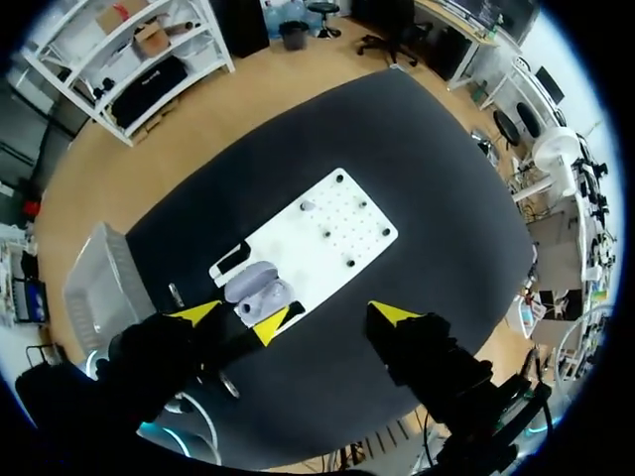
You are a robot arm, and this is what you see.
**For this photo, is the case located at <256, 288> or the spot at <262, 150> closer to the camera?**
The case located at <256, 288>.

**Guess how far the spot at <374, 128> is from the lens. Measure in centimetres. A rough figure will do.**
38 cm.

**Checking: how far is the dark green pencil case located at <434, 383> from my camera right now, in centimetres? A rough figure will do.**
I'd need a view that shows the dark green pencil case, and this one doesn't.

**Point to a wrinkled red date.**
The camera can't see the wrinkled red date from here.

